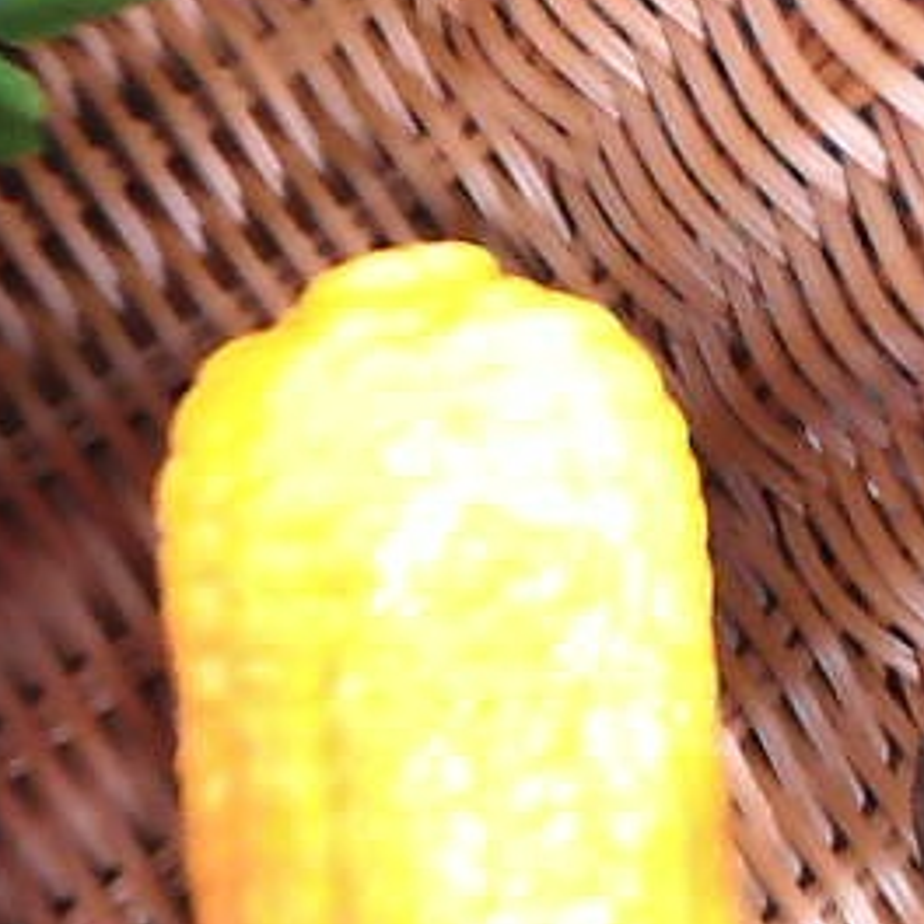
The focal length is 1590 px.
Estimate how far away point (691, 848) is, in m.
0.129
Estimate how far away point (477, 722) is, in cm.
12.1
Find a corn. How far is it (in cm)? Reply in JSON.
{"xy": [435, 551], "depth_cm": 12.2}
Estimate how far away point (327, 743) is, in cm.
12.3
